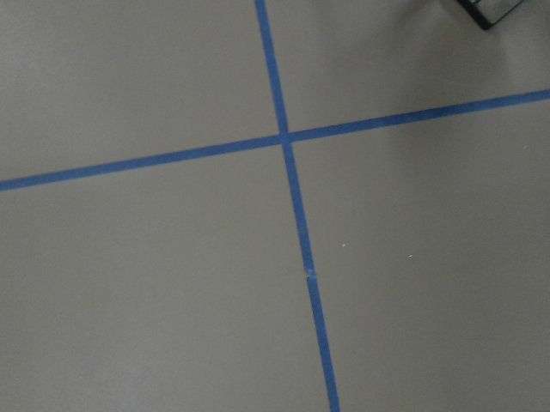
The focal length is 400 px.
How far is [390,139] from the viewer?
387mm

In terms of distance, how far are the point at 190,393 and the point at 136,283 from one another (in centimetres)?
12.0

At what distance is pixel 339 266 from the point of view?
0.39 meters

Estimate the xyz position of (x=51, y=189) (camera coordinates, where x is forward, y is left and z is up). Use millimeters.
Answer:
(387, 217, 19)

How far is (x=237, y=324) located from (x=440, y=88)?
0.990 feet

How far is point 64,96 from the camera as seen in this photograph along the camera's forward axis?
0.39 m

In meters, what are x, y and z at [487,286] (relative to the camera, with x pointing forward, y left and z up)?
(0.390, -0.208, -0.076)

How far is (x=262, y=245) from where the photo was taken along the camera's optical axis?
0.39m

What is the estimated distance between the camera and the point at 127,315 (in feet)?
1.28

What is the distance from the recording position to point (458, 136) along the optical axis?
1.271ft

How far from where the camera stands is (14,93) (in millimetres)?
386

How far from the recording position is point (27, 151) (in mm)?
387

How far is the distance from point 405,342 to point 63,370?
13.26 inches

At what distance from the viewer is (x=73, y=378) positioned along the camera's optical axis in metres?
0.39

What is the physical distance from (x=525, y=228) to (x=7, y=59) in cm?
53.0

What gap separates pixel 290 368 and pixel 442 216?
0.687 ft

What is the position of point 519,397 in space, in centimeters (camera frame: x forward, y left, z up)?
(39.3, -24.1, -18.8)

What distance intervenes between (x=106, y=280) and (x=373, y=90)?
0.32 meters
